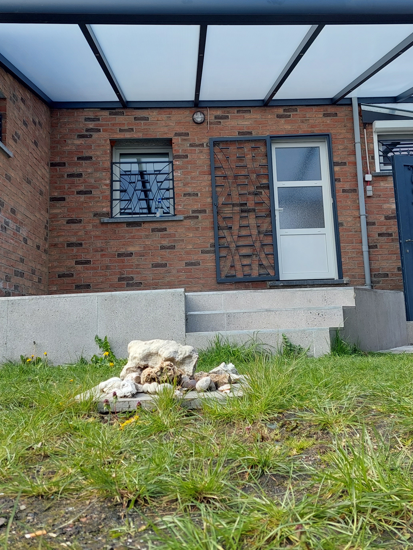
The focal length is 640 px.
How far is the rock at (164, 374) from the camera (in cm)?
227.8
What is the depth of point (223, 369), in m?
2.43
